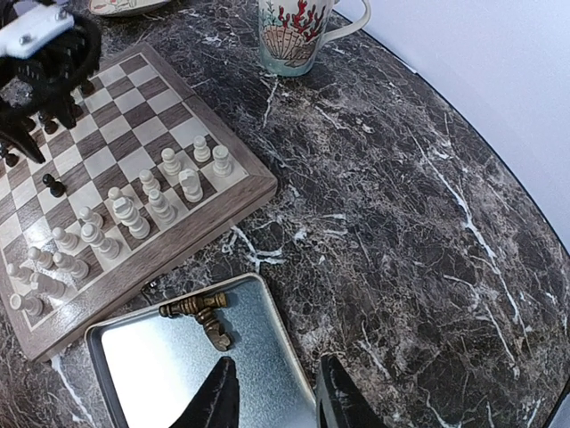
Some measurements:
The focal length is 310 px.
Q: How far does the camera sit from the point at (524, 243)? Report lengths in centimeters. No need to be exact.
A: Estimated at 31 centimeters.
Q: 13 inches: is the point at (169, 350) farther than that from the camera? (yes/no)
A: no
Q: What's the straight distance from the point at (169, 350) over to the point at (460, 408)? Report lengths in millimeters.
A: Roughly 287 millimeters.
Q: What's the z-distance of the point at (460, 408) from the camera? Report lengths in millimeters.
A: Its depth is about 226 millimeters.
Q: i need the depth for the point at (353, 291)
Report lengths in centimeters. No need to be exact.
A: It's about 27 centimeters away.
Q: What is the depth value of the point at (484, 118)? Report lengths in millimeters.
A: It's 385 millimeters away.
